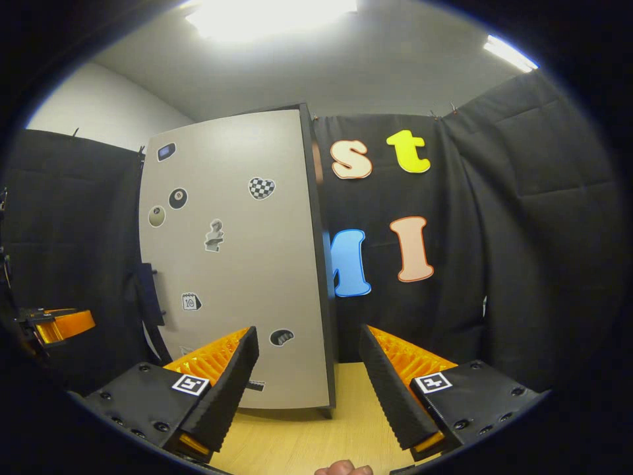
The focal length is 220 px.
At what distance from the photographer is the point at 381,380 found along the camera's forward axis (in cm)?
8.6

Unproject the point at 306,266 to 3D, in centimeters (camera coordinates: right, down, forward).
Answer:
(-1.8, 5.8, 36.2)

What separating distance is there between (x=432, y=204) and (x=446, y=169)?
0.24 m

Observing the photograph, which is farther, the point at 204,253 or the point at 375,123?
the point at 375,123

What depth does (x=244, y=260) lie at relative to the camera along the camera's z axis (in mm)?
369

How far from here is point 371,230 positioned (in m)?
0.88

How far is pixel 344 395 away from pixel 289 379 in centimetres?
35.0

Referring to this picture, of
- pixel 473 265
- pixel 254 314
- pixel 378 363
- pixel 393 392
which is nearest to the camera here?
pixel 393 392

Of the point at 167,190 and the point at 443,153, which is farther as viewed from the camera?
the point at 443,153

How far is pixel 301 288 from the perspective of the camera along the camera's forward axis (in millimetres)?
363

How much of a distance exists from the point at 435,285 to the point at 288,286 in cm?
76.5

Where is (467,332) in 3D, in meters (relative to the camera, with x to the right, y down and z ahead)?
(0.740, 0.510, 0.723)

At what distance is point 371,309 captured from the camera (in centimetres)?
84.4

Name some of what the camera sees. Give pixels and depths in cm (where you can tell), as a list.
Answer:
- door (233, 264): 37.0 cm
- handle (148, 297)

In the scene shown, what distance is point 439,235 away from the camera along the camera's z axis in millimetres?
846

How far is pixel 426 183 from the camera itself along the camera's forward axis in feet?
2.91

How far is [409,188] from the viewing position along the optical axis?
0.89 metres

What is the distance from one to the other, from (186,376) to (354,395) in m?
0.74
